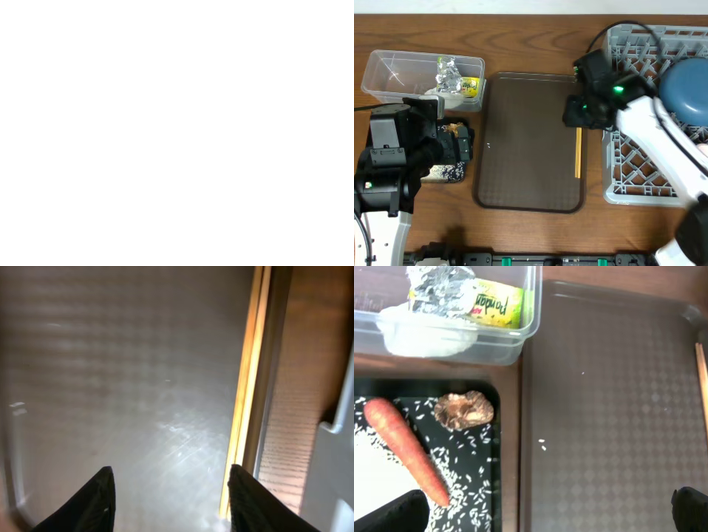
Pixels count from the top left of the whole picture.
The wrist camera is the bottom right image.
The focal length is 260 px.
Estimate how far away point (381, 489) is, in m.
0.27
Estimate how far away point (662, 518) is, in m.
0.33
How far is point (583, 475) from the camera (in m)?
0.32
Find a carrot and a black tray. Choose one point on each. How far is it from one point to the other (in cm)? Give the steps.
Carrot: at (406, 451), depth: about 26.6 cm
Black tray: at (399, 387), depth: about 28.5 cm
Offset across the image: about 7.1 cm
Depth offset = 28.5 - 26.6 = 1.9 cm
Total distance = sqrt(offset across the image^2 + depth offset^2) = sqrt(7.1^2 + 1.9^2) = 7.3 cm
